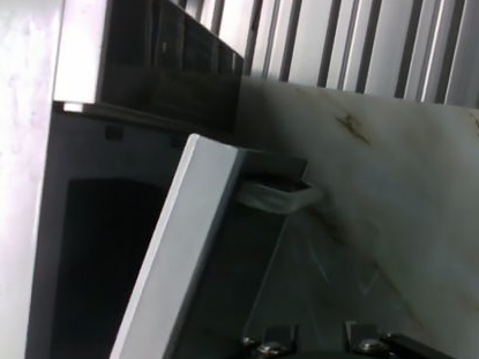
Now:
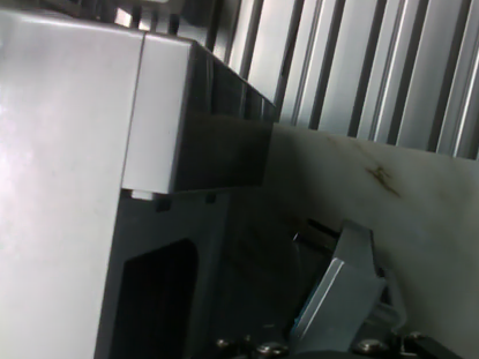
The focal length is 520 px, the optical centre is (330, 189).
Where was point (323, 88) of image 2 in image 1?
[292, 41]
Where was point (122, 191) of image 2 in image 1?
[54, 103]
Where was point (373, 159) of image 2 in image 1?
[342, 108]
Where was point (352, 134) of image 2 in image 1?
[321, 85]
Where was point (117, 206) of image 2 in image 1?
[50, 119]
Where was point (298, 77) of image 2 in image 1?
[267, 31]
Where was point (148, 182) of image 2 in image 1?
[76, 93]
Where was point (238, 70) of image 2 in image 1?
[209, 26]
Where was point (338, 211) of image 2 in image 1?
[310, 160]
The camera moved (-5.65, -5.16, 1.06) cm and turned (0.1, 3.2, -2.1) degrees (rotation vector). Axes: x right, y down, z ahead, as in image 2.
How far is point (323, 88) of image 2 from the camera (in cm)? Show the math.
Match in image 1: (292, 41)
Lens distortion: small
With the camera's turn undone = (292, 41) rotated by (-0.1, -3.2, 2.1) degrees = (268, 39)
Disparity in x = 268 - 323 = -55 px
Pixels from centre = 268 - 330 = -62 px
Depth = (focal length * move right - pixels from centre * move ahead) / disparity = (520 * (-5.65) - (-62) * 1.06) / (-55) = (-2938 - (-65.72)) / (-55) = -2872.28 / (-55) = 52.2 cm
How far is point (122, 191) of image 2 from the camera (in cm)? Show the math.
Match in image 1: (54, 103)
Lens distortion: small
With the camera's turn undone = (54, 103) rotated by (-0.1, -3.2, 2.1) degrees = (19, 90)
Disparity in x = 19 - 122 = -103 px
Pixels from centre = 19 - 330 = -311 px
Depth = (focal length * move right - pixels from centre * move ahead) / disparity = (520 * (-5.65) - (-311) * 1.06) / (-103) = (-2938 - (-329.66)) / (-103) = -2608.34 / (-103) = 25.3 cm
